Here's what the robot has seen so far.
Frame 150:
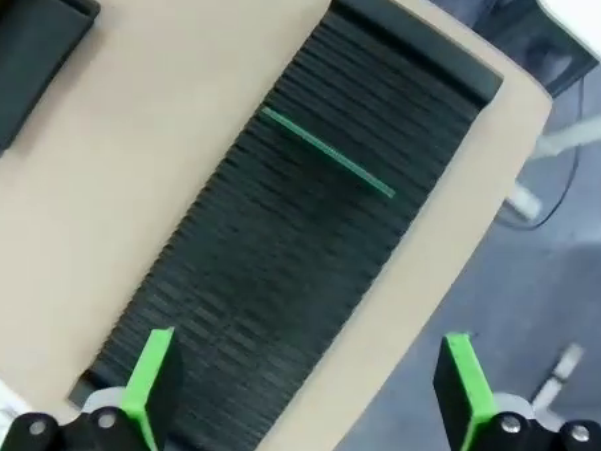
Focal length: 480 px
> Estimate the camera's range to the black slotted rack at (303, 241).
0.426 metres
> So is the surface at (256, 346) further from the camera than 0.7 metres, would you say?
no
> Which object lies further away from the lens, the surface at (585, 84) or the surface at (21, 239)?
the surface at (585, 84)
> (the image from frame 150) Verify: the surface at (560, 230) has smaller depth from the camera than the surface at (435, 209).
no
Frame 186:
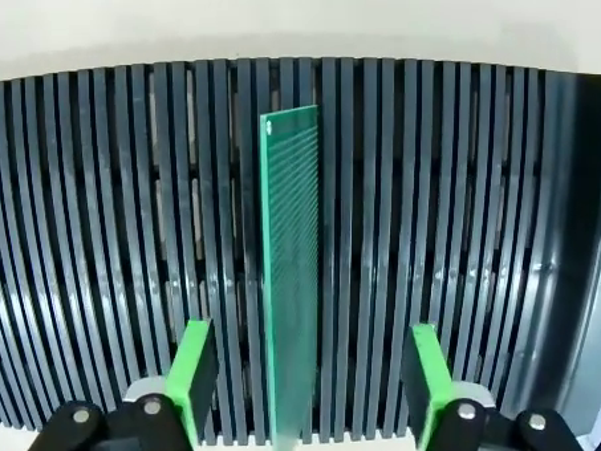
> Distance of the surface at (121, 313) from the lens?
0.194 metres
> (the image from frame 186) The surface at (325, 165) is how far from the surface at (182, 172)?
0.055 metres
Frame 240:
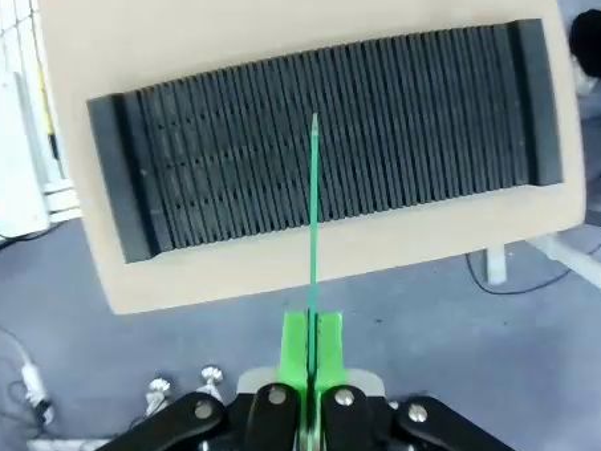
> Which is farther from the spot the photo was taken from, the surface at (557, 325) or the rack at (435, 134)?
the surface at (557, 325)
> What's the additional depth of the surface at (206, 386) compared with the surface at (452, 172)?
1.090 metres
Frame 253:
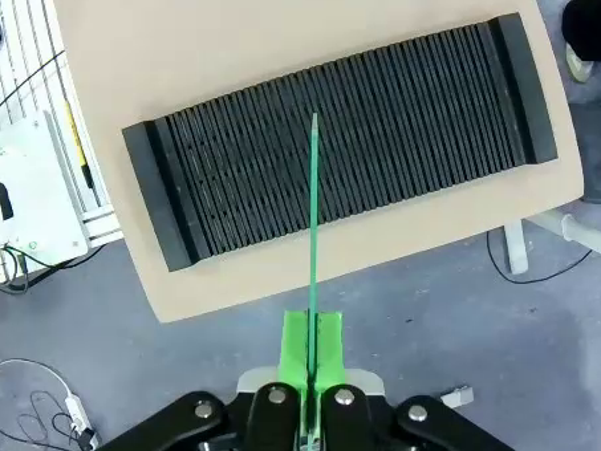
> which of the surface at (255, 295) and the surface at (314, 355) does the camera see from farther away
the surface at (255, 295)
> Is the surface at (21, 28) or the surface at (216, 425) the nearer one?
the surface at (216, 425)
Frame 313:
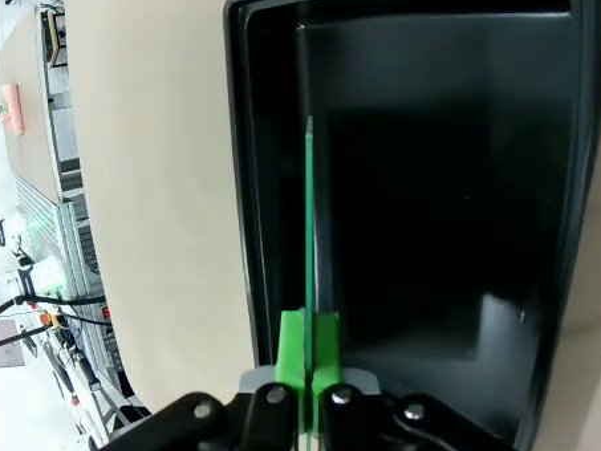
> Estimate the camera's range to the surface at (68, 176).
1.289 metres
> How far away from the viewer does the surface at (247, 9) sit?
0.167 metres
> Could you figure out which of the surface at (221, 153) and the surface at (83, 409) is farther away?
the surface at (83, 409)
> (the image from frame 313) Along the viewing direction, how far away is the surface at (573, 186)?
0.094 metres
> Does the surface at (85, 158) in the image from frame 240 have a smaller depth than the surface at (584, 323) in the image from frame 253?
yes
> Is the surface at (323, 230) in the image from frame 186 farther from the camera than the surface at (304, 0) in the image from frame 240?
no
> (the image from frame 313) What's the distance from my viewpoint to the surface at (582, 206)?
0.094 metres
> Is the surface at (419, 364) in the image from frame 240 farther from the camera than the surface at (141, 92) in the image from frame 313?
yes
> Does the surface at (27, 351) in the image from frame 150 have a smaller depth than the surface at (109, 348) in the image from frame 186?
no
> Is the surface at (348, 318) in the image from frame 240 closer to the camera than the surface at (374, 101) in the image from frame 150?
no
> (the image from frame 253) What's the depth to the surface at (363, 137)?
0.534 metres
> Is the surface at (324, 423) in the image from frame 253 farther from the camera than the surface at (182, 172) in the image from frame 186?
no
